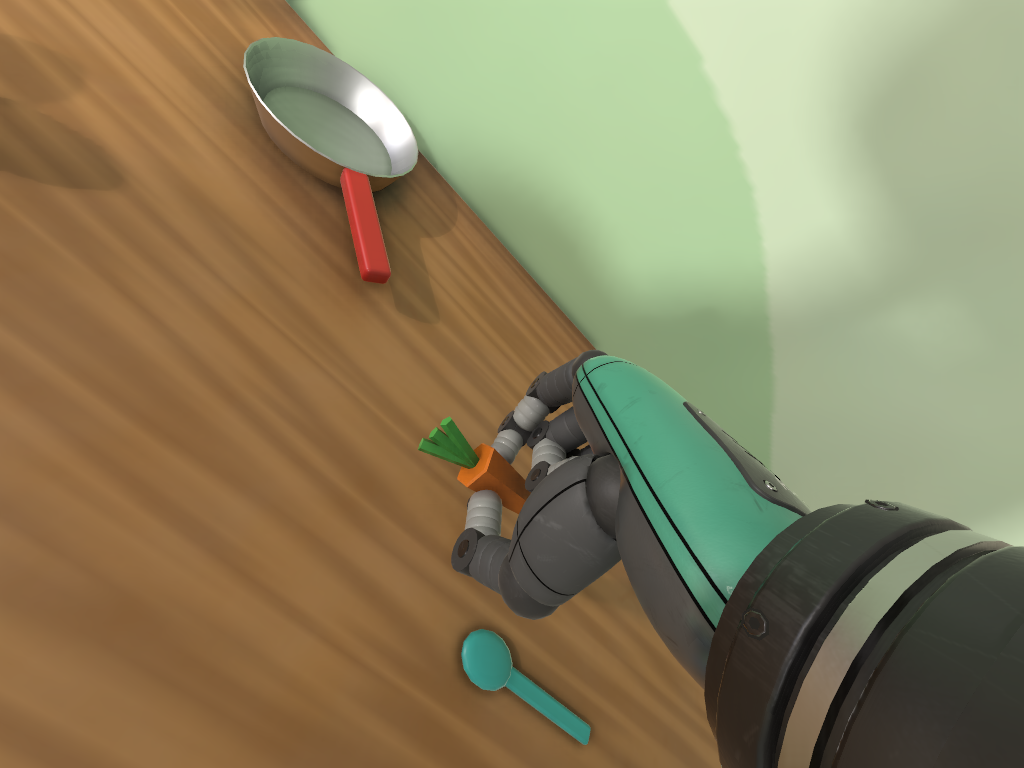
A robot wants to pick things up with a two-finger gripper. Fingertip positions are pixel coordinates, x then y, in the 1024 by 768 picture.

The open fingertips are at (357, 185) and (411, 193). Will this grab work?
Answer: No

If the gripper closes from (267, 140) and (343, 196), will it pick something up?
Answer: No

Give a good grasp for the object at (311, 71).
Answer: [[249, 167], [301, 125]]

